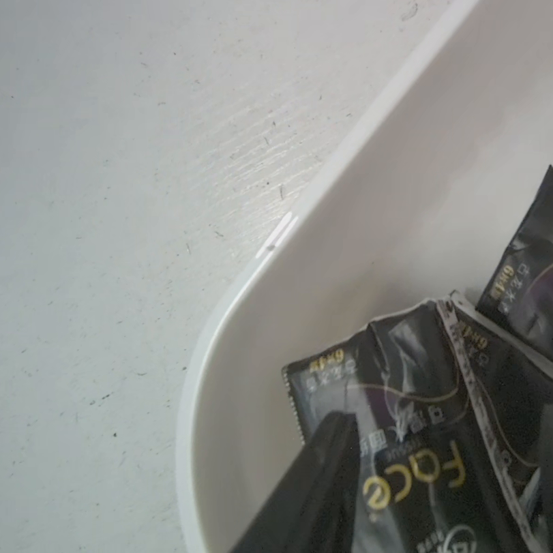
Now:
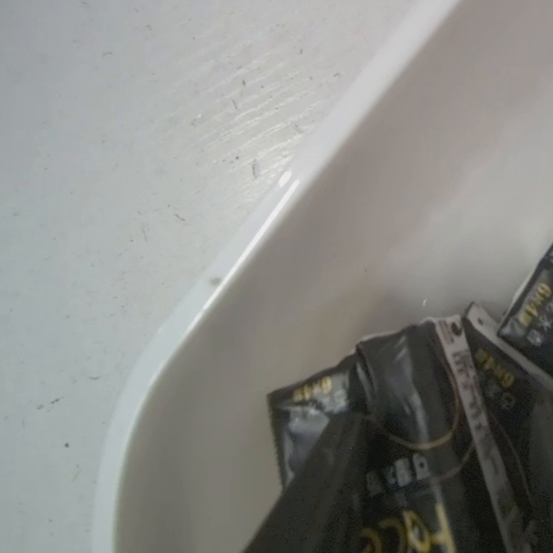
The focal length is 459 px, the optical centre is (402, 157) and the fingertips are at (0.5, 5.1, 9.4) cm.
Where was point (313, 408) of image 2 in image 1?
[326, 376]
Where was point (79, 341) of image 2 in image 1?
[129, 342]
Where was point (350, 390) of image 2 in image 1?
[359, 359]
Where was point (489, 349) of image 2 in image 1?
[468, 321]
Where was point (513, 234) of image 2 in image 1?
[486, 231]
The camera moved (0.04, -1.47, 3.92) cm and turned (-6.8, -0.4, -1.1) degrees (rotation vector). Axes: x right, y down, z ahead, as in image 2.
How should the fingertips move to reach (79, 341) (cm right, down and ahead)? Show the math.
In image 1: (129, 342)
Lens distortion: small
With the camera's turn undone = (129, 342) rotated by (6.8, 0.4, 1.1) degrees = (141, 276)
Shift in y = 276 - 341 = -65 px
Pixels from centre = 276 - 157 = 119 px
Depth = (focal length * move down - pixels from centre * move ahead) / shift = (459 * (-1.47) - 119 * 3.92) / (-65) = (-674.73 - 466.48) / (-65) = -1141.21 / (-65) = 17.6 cm
Right of the camera ~ -12.5 cm
Down from the camera ~ 6.6 cm
From the fingertips = (right, down, depth) - fingertips = (-12.5, 6.6, 17.6) - (0.5, 5.1, 9.4) = (-13.0, 1.5, 8.2) cm
Would the fingertips close on that exact spot? no
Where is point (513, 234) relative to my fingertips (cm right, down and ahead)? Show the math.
In image 1: (486, 231)
Lens distortion: small
With the camera's turn undone = (486, 231) rotated by (6.8, 0.4, 1.1) degrees = (487, 178)
Shift in y = 178 - 234 = -56 px
Pixels from centre = 178 - 157 = 21 px
Depth = (focal length * move down - pixels from centre * move ahead) / shift = (459 * (-1.47) - 21 * 3.92) / (-56) = (-674.73 - 82.32) / (-56) = -757.05 / (-56) = 13.5 cm
Right of the camera ~ 3.3 cm
Down from the camera ~ 2.1 cm
From the fingertips = (right, down, depth) - fingertips = (3.3, 2.1, 13.5) - (0.5, 5.1, 9.4) = (2.8, -3.0, 4.1) cm
Would the fingertips close on that exact spot? no
